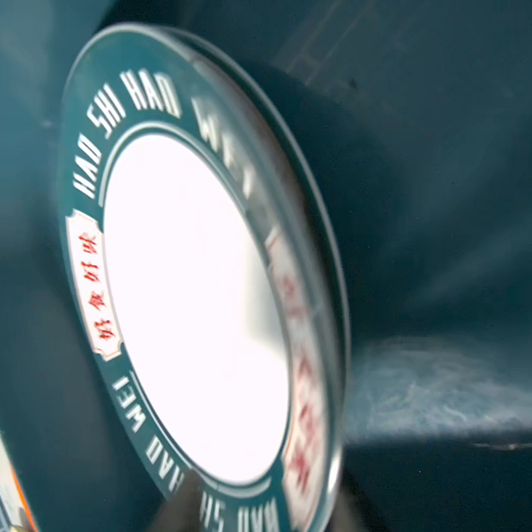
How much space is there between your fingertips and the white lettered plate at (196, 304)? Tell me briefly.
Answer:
Right now, the white lettered plate at (196, 304) is 66 millimeters from the gripper tips.
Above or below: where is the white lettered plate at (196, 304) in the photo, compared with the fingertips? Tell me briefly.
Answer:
In the photo, the white lettered plate at (196, 304) is above the fingertips.
